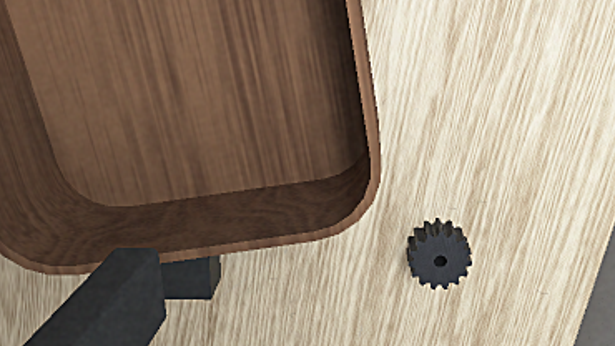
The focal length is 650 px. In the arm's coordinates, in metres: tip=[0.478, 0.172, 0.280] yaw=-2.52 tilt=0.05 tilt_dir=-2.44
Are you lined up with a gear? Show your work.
Gear: pixel (437, 253)
Going straight down, the gripper lands at: (379, 70)
Offset right in the image ≈ 0.034 m
Offset up in the image ≈ -0.104 m
Image right, in the arm's axes = (cos(yaw), sin(yaw)) = (cos(-2.52), sin(-2.52)) = (-0.813, -0.582)
Image up, in the arm's axes = (-sin(yaw), cos(yaw)) = (0.582, -0.813)
Move = offset right × image right + offset up × image up = 0.034 × (-0.813, -0.582) + (-0.104) × (0.582, -0.813) = (-0.088, 0.065) m
Target = tip + move = (0.478, 0.172) + (-0.088, 0.065) = (0.390, 0.237) m
Length of the move = √((-0.088)² + 0.065²) = 0.109 m
Lined up (within 0.02 m)? 0.109 ≥ 0.02, so no
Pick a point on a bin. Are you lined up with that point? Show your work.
Bin: pixel (168, 52)
Going straight down, the gripper lands at: (379, 70)
Offset right in the image ≈ -0.114 m
Offset up in the image ≈ 0.010 m
Image right, in the arm's axes = (cos(yaw), sin(yaw)) = (cos(-2.52), sin(-2.52)) = (-0.813, -0.582)
Image up, in the arm's axes = (-sin(yaw), cos(yaw)) = (0.582, -0.813)
Move = offset right × image right + offset up × image up = -0.114 × (-0.813, -0.582) + 0.010 × (0.582, -0.813) = (0.099, 0.058) m
Target = tip + move = (0.478, 0.172) + (0.099, 0.058) = (0.577, 0.230) m
Length of the move = √(0.099² + 0.058²) = 0.115 m
Lined up (within 0.02 m)? 0.115 ≥ 0.02, so no
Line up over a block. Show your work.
Block: pixel (191, 278)
Going straight down, the gripper lands at: (379, 70)
Offset right in the image ≈ -0.107 m
Offset up in the image ≈ -0.114 m
Image right, in the arm's axes = (cos(yaw), sin(yaw)) = (cos(-2.52), sin(-2.52)) = (-0.813, -0.582)
Image up, in the arm's axes = (-sin(yaw), cos(yaw)) = (0.582, -0.813)
Move = offset right × image right + offset up × image up = -0.107 × (-0.813, -0.582) + (-0.114) × (0.582, -0.813) = (0.021, 0.155) m
Target = tip + move = (0.478, 0.172) + (0.021, 0.155) = (0.499, 0.327) m
Length of the move = √(0.021² + 0.155²) = 0.156 m
Lined up already (within 0.02 m)? 0.156 ≥ 0.02, so no
